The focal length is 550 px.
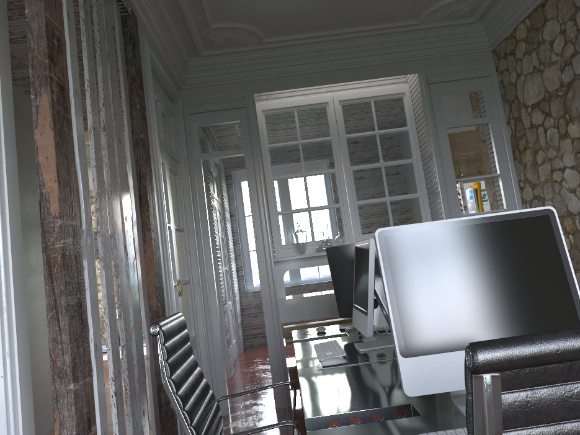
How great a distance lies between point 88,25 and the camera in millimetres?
2481

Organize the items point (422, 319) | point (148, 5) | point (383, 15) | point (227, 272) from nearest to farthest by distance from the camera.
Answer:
1. point (422, 319)
2. point (148, 5)
3. point (383, 15)
4. point (227, 272)

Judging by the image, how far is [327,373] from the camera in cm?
208

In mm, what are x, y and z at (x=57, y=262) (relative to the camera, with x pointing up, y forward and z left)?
(-146, 1781, 754)

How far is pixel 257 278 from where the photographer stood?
28.1 feet

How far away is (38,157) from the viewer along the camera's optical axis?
181cm

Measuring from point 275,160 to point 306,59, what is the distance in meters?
0.96

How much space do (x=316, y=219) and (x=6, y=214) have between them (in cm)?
326

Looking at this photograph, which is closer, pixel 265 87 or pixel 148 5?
pixel 148 5

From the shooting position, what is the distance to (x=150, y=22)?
3473 mm

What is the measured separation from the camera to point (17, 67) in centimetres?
434

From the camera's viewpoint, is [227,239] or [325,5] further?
[227,239]

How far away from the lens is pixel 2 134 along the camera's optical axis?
2.11 meters

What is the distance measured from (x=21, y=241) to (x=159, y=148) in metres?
1.40

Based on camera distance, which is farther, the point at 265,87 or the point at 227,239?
the point at 227,239

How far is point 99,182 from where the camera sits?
7.83 feet

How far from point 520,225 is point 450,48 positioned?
374 cm

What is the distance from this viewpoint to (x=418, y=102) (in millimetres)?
4943

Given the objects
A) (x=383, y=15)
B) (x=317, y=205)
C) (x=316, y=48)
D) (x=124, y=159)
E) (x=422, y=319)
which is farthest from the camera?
(x=317, y=205)

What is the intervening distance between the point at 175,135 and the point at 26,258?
1.66 m

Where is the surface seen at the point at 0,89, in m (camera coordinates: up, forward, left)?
(0.51, 2.13, 1.14)

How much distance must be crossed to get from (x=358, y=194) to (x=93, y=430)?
358 cm

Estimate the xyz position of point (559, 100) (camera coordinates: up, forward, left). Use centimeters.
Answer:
(84, 389, -192)
